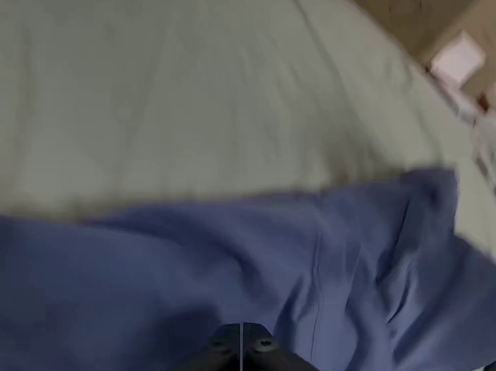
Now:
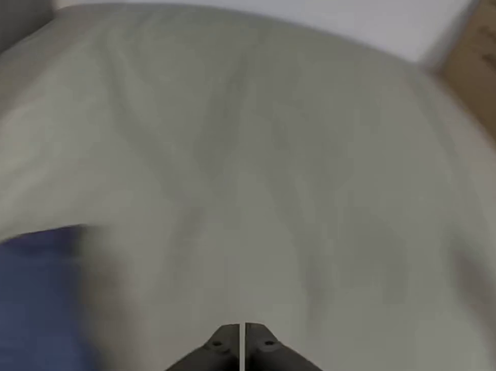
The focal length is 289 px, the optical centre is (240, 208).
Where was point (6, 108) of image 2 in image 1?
out of view
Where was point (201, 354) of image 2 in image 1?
on the gripper
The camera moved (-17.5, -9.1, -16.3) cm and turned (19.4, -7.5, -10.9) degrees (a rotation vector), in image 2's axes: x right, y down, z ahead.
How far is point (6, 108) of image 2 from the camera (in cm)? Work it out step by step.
Same point in image 1: out of view, so can't triangulate
Depth by eye ≈ 31.5 cm
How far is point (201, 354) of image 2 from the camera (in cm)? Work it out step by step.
Same point in image 1: it moves with the camera, so can't triangulate
Depth by eye ≈ 8.5 cm
